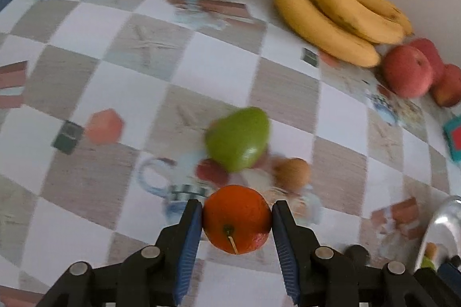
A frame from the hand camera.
Prompt: How much is the width of the green mango @ 237,140? Reply in plain English.
Response: Around 5 centimetres across.

Prompt: width check, the small tan ball-shaped fruit @ 290,173 vs 1 centimetre: is it wider
Answer yes or no.
Response: yes

Prompt: Depth reading at the green mango @ 237,140? Reply in plain English.
Response: About 16 centimetres.

